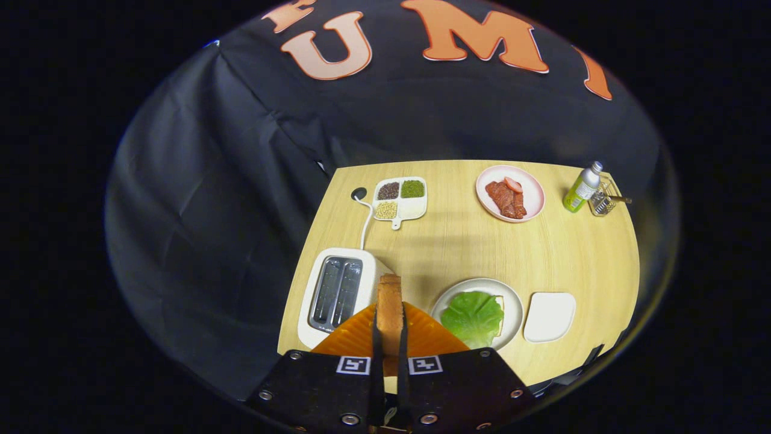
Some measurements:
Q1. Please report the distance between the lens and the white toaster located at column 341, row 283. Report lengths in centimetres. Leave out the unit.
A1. 31.3

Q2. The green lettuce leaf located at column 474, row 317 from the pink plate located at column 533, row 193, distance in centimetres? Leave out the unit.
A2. 42.8

